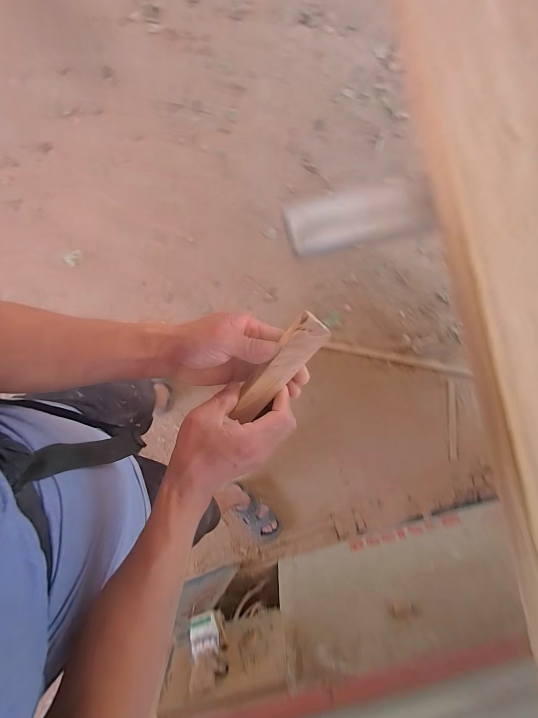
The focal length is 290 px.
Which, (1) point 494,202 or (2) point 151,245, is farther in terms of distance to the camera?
(2) point 151,245

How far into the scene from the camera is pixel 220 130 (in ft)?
4.71

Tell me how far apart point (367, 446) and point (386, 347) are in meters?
0.45

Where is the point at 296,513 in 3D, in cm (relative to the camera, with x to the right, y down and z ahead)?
(11.4, 64.6, 122.2)

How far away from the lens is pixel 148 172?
1.43m

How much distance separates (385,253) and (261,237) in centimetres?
57.1

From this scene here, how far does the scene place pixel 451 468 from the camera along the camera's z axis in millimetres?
1207

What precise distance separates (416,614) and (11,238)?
2074 millimetres

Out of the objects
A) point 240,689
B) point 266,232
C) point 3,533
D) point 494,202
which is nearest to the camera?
point 3,533

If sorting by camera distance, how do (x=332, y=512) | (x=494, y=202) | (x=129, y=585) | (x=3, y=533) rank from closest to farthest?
(x=3, y=533) < (x=129, y=585) < (x=494, y=202) < (x=332, y=512)

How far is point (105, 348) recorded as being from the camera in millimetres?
293

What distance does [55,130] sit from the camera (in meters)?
1.44

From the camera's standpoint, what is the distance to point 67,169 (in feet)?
4.68

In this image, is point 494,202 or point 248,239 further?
point 248,239

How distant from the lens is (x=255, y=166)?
149.0 cm

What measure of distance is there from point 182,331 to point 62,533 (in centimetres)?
21.9

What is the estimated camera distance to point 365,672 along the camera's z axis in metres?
0.62

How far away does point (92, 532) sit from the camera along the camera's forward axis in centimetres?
30.3

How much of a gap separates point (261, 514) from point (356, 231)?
1097 mm

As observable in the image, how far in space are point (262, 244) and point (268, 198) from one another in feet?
0.75

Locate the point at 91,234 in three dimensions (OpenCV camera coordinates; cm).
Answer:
(-85.4, -59.9, 140.7)

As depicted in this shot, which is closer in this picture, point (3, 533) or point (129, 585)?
point (3, 533)

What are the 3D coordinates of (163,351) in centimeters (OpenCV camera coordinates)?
(-10.7, -0.8, 29.7)
